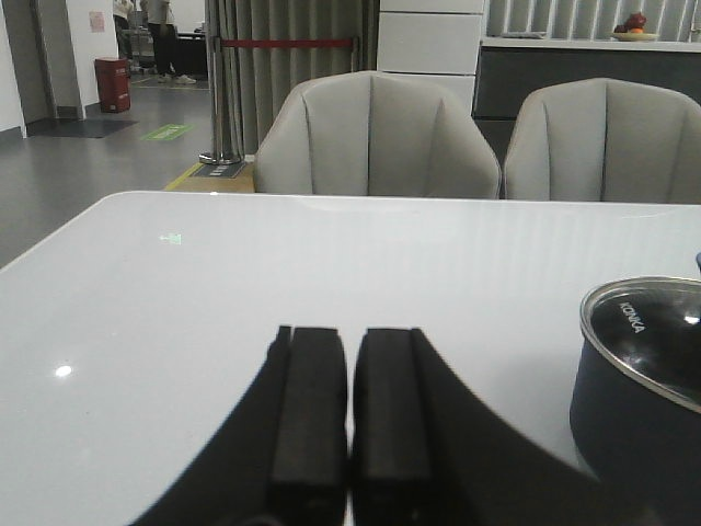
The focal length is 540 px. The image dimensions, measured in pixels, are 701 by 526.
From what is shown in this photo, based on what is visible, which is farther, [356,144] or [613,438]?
[356,144]

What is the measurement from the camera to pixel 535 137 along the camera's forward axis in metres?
1.11

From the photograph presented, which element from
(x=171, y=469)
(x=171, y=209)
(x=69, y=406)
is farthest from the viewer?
(x=171, y=209)

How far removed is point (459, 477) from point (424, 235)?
669mm

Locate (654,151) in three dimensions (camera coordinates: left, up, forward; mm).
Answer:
(-631, 185, 1134)

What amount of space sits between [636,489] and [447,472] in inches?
11.72

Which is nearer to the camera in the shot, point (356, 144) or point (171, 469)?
point (171, 469)

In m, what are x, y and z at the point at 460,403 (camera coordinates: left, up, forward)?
(-0.018, -0.027, 0.089)

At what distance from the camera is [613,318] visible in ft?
1.30

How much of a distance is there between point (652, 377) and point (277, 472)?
420 mm

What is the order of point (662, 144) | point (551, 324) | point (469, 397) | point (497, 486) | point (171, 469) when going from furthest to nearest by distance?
1. point (662, 144)
2. point (551, 324)
3. point (171, 469)
4. point (469, 397)
5. point (497, 486)

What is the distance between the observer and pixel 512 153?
1.09m

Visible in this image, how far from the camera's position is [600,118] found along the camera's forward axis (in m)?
1.17

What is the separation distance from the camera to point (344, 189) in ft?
3.78

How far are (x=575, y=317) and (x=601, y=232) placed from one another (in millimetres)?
276

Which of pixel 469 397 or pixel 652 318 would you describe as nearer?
pixel 469 397

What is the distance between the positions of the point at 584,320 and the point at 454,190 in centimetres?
77.2

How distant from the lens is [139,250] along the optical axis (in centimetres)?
65.8

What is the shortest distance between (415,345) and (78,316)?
0.49 m

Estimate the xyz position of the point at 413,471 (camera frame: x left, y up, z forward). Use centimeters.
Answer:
(-0.9, -3.5, 8.2)

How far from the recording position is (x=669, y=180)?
1.13m

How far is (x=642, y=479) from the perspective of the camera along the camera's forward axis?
1.000 ft

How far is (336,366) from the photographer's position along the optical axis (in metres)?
0.10
